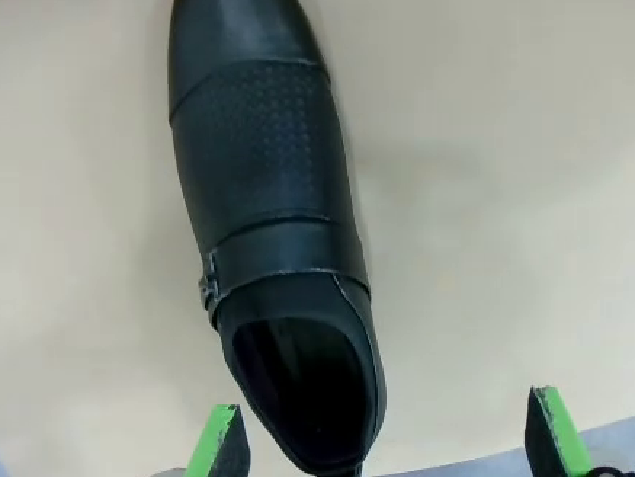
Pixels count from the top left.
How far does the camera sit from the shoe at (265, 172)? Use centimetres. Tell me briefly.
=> Seen from the camera, the shoe at (265, 172) lies at a depth of 22.2 centimetres.
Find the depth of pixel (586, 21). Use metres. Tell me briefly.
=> From the lens, pixel (586, 21) is about 0.255 metres away.
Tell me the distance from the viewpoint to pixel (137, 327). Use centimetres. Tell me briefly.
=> Along the camera's viewing axis, pixel (137, 327) is 33.0 centimetres out.
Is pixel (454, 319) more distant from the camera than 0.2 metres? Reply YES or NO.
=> YES
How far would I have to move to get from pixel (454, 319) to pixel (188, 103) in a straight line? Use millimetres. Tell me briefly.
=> The real-world distance between pixel (454, 319) and pixel (188, 103) is approximately 203 millimetres.
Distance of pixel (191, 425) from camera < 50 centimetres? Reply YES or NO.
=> YES
